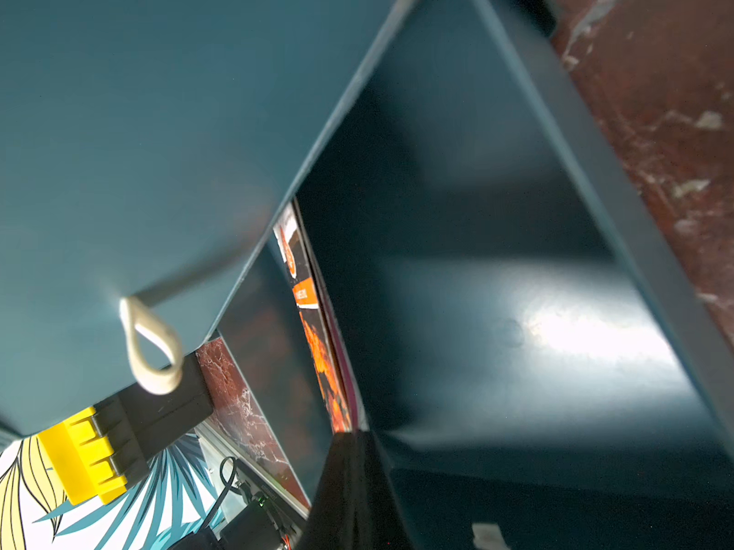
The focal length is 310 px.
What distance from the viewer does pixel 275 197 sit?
0.07 metres

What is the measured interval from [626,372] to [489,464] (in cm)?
8.3

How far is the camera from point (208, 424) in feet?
1.81

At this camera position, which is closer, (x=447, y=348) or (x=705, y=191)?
(x=705, y=191)

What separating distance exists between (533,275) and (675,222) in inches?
1.61

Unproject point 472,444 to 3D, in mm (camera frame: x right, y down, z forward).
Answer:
(55, 84, 169)

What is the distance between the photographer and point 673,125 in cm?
9.0

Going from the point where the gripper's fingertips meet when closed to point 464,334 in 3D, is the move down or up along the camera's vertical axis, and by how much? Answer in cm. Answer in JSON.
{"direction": "up", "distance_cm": 2.3}

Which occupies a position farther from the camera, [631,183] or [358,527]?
[631,183]

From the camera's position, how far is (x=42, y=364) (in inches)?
3.01

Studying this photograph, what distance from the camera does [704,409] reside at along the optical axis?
4.13 inches

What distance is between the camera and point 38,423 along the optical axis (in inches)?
4.26

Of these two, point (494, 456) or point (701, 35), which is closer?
point (701, 35)

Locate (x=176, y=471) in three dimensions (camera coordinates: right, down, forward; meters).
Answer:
(-0.390, 0.374, 0.615)

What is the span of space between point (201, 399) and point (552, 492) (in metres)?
0.48

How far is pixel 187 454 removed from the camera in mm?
633

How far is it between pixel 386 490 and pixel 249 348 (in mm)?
136

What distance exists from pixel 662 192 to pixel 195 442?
79.5 cm

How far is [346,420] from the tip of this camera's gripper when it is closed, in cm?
1.7

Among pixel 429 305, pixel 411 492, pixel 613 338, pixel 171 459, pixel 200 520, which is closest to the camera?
pixel 613 338

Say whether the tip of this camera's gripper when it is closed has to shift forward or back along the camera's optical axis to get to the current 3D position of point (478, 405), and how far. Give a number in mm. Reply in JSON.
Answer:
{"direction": "forward", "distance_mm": 63}

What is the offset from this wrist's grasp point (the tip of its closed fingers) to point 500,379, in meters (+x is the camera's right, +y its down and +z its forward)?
(0.066, -0.004, 0.052)

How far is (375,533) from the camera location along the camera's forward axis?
6.1 centimetres

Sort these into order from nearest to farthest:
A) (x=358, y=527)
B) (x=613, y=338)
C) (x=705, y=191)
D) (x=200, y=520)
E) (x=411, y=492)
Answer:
(x=358, y=527) → (x=705, y=191) → (x=613, y=338) → (x=411, y=492) → (x=200, y=520)

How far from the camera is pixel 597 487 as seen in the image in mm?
135

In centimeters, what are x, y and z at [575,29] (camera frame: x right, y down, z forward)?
(6.2, -6.8, 9.5)
